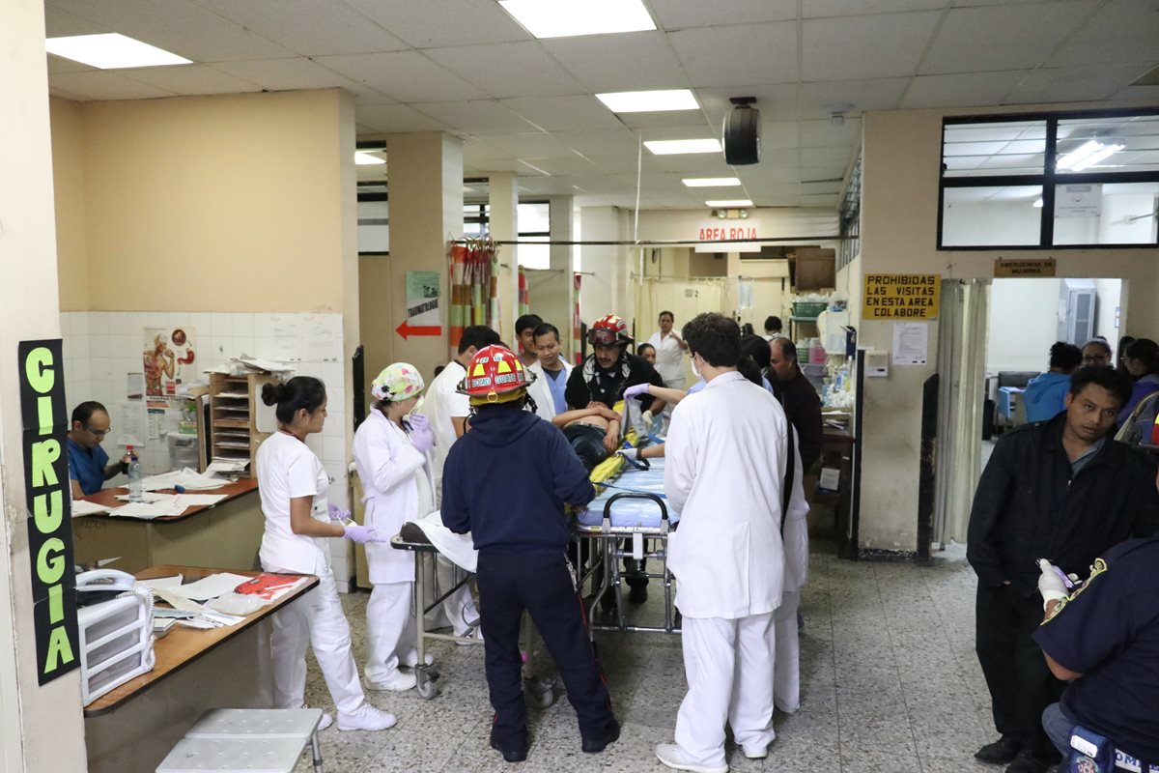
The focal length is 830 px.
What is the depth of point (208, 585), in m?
3.000
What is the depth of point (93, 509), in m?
4.188
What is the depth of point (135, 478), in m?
4.549
